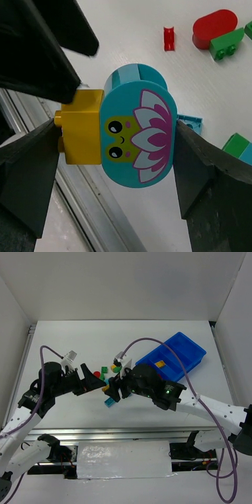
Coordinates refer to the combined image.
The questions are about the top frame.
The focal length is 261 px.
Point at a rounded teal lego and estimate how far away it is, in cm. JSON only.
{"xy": [140, 134], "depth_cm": 12.9}
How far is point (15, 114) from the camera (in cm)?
43.0
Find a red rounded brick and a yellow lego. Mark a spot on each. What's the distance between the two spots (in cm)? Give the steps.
Red rounded brick: pixel (213, 28), depth ≈ 36.5 cm
Yellow lego: pixel (81, 127), depth ≈ 12.9 cm
Offset across the image ≈ 18.2 cm
Depth offset = 36.5 − 12.9 = 23.6 cm
Straight-line distance = √(offset across the image² + depth offset²) = √(18.2² + 23.6²) = 29.8 cm
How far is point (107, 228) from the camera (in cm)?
35.6
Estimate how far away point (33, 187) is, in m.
0.103
